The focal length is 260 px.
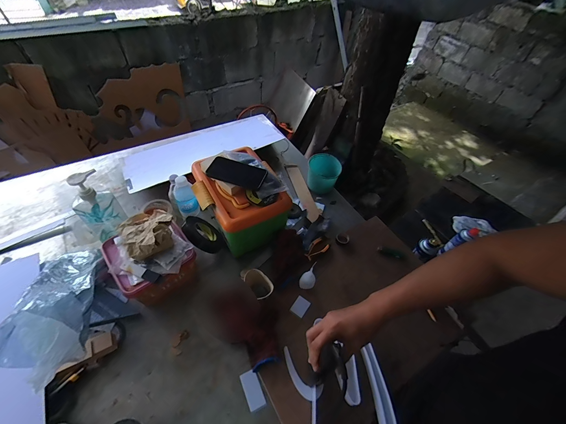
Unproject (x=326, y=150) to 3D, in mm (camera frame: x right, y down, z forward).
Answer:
(302, -432, 1825)

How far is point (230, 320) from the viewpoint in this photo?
0.676m

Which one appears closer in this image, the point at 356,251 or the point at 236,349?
the point at 236,349

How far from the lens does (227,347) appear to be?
0.666m

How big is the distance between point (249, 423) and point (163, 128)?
174.7 cm

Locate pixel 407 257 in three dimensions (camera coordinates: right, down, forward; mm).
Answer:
(404, 147, 843)

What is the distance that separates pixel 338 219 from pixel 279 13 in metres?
1.498

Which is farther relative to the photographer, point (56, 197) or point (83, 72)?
point (83, 72)

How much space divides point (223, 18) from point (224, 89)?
41.6 cm

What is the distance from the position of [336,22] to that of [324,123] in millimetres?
788

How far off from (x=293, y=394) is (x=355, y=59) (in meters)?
1.631

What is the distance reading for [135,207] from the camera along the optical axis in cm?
91.9

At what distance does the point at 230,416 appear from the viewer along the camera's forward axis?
575 millimetres

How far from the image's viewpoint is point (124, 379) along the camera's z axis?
0.609 m

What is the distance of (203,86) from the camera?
1.753 m

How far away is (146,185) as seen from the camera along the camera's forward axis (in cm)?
88.6

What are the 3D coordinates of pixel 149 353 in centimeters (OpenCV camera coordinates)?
(-33.0, 35.0, 64.0)

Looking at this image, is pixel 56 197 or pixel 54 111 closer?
pixel 56 197

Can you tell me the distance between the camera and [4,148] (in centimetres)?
137.3

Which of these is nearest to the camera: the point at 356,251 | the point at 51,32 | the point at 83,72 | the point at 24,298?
the point at 24,298

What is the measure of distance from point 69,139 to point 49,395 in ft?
4.687

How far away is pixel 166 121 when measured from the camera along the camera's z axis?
5.761ft

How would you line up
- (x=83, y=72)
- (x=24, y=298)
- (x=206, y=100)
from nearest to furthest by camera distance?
(x=24, y=298), (x=83, y=72), (x=206, y=100)
